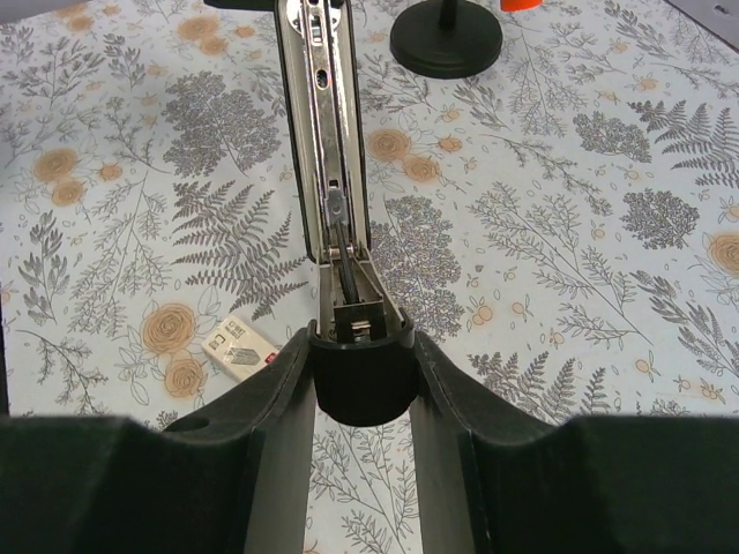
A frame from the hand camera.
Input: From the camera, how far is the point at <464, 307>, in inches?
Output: Approx. 12.8in
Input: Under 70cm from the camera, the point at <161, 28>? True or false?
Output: True
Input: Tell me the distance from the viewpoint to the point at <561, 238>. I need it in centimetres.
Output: Approx. 35.1cm
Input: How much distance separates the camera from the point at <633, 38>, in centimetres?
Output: Approx. 46.4cm
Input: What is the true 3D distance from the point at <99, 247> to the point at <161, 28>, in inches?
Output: Approx. 11.6in
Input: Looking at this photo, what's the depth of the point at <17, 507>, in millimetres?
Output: Approx. 30mm
